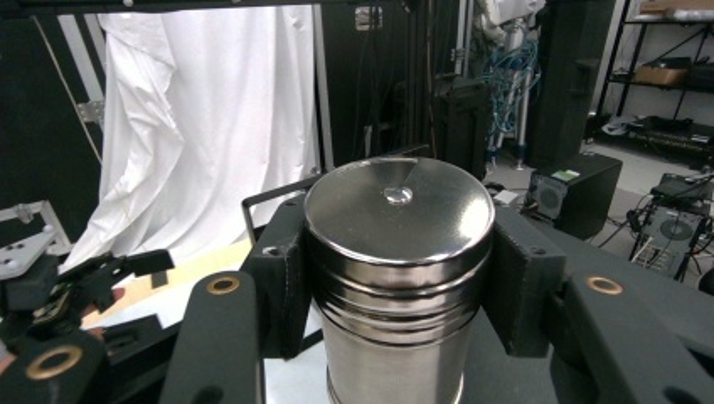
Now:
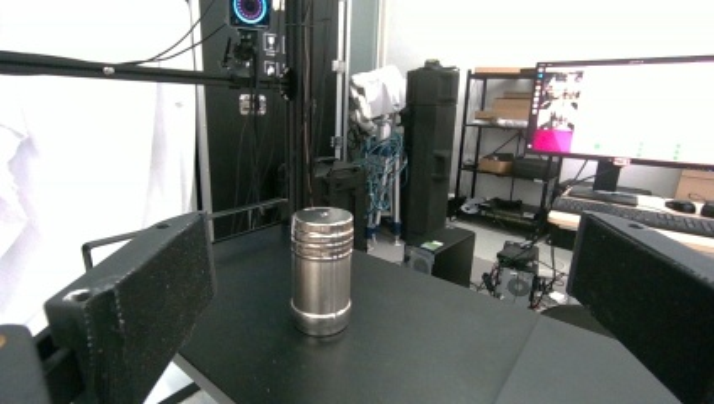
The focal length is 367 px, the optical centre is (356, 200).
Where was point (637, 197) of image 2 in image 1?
out of view
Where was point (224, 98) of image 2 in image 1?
[340, 14]
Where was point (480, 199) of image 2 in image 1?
[630, 118]
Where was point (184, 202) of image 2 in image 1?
[305, 126]
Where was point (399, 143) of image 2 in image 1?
[533, 53]
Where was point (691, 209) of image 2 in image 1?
out of view
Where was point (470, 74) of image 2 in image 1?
out of view
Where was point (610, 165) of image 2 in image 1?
out of view
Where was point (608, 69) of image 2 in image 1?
out of view
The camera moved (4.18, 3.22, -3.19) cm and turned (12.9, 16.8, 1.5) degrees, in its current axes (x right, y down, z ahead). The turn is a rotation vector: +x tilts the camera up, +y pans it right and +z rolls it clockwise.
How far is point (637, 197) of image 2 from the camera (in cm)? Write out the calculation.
Match in image 1: out of view, so can't triangulate
Depth by eye ~ 135.4 cm
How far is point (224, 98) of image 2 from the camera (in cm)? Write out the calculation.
Match in image 1: (340, 14)
Lens distortion: small
Without the rotation = (340, 14) rotated by (-12.9, -16.8, -1.5) degrees = (229, 104)
Shift in y = 104 - 98 = 6 px, too small to triangulate
Depth by eye ~ 186.9 cm
